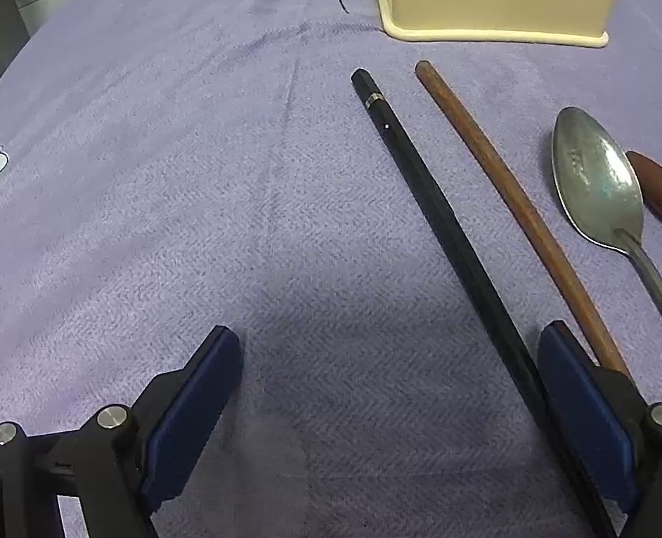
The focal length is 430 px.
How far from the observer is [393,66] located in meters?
0.181

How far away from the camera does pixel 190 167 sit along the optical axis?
6.34 inches

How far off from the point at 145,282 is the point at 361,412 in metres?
0.082

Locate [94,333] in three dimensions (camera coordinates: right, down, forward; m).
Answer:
(-0.081, 0.024, 0.131)

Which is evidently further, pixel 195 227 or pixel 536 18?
pixel 536 18

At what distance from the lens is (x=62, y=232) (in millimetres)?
152

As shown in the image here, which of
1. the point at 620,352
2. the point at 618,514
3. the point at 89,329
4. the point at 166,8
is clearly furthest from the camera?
the point at 166,8

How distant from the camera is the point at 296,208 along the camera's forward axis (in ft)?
0.484

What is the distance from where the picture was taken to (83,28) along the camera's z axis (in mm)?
240

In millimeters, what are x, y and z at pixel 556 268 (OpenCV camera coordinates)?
(72, 1, 124)

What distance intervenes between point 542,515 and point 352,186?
12.3cm

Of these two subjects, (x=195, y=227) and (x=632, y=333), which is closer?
(x=632, y=333)

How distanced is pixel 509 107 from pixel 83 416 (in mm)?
201

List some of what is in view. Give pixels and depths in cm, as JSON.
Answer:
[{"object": "metal spoon", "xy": [598, 177], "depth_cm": 12.3}, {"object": "black chopstick", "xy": [436, 219], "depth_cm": 13.9}, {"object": "round table", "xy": [141, 177], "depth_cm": 16.1}, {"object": "brown chopstick", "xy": [514, 205], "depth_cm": 13.7}]

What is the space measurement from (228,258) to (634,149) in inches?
6.71

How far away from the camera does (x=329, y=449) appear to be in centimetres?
11.0

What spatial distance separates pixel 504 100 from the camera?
0.165 meters

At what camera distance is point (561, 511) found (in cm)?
9.3
